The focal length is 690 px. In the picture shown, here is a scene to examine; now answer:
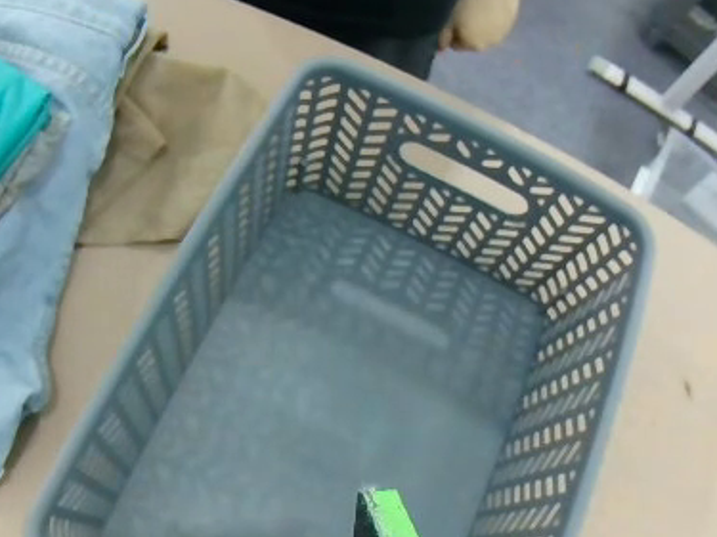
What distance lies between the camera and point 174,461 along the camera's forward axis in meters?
0.38

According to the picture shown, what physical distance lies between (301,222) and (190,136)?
9.4cm

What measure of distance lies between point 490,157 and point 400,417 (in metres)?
0.16

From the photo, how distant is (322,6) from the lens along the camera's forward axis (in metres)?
0.59

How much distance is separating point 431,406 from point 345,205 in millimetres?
144

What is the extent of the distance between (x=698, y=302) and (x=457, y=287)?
0.613 ft

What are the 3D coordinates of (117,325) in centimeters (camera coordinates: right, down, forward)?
(-14.8, 3.4, 40.8)

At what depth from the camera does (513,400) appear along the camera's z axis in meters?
0.42

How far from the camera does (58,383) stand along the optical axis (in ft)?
1.27

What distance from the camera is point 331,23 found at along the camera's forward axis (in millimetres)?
610

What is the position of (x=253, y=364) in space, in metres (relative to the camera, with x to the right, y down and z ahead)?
(-0.063, 0.057, 0.413)

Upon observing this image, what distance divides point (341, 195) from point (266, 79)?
0.12m

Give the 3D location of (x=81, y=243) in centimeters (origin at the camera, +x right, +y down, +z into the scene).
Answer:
(-17.5, -1.8, 41.7)

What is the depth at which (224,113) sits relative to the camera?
0.46 meters

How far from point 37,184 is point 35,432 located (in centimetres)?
15.1

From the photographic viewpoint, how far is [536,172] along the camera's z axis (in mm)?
360

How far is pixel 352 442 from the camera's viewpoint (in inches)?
15.70

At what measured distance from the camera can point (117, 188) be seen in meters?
0.43
